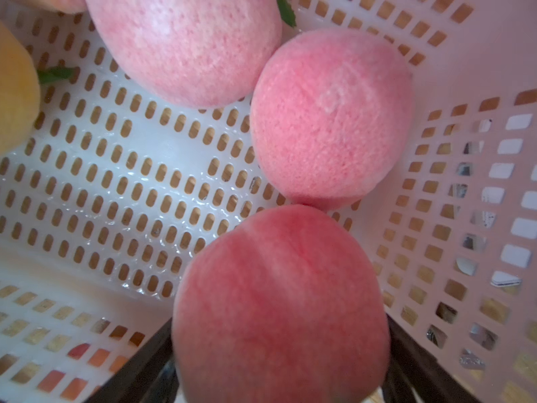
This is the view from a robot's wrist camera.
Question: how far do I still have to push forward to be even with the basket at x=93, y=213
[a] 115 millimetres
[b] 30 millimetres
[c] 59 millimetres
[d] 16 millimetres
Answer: c

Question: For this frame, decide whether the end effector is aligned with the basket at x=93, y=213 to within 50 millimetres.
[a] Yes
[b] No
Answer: b

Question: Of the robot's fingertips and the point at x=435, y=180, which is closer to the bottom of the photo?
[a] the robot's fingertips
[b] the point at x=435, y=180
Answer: a

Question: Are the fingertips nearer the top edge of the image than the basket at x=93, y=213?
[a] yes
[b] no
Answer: b

